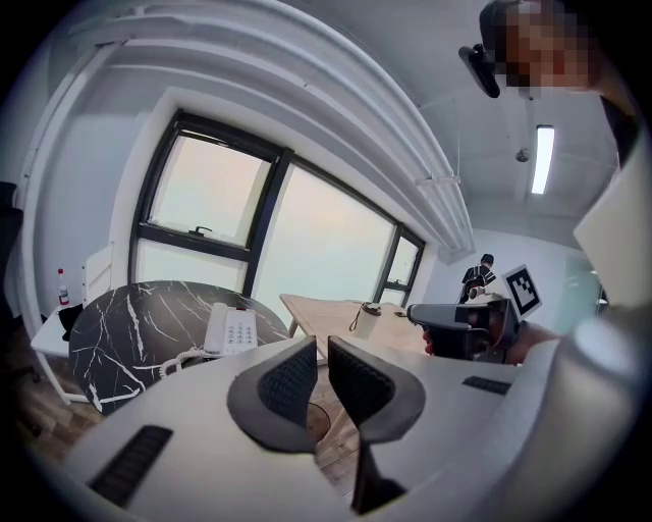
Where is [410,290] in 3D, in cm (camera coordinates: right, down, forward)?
(148.1, 50.5, 244.6)

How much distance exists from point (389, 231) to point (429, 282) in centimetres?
120.9

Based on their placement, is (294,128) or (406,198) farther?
(406,198)

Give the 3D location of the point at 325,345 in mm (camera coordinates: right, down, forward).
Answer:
(3, 336, 568)

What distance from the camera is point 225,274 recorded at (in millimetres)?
1086

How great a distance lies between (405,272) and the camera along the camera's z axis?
2.410 m

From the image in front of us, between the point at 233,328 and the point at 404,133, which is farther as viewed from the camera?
the point at 404,133

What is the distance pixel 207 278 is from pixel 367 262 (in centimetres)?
167.8

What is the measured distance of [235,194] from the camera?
3.389ft

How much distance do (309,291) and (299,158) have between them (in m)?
1.232

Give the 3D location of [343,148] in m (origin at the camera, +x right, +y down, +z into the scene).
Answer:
(0.149, -0.875, 1.033)

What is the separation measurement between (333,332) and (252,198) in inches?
43.81

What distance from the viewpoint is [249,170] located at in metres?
1.029

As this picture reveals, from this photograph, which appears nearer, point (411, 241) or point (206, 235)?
point (206, 235)

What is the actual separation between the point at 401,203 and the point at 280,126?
1362 mm

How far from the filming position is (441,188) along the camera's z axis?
1.266m

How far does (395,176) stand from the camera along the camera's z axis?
1344mm

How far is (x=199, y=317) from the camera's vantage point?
473 millimetres

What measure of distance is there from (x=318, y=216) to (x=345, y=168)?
497 millimetres

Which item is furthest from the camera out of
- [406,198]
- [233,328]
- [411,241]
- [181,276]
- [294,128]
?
[411,241]

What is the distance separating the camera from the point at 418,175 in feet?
3.893

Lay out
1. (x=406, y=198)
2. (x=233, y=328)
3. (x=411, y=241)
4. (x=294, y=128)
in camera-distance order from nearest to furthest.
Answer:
(x=233, y=328) < (x=294, y=128) < (x=406, y=198) < (x=411, y=241)

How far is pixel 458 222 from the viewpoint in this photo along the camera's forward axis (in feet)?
5.788
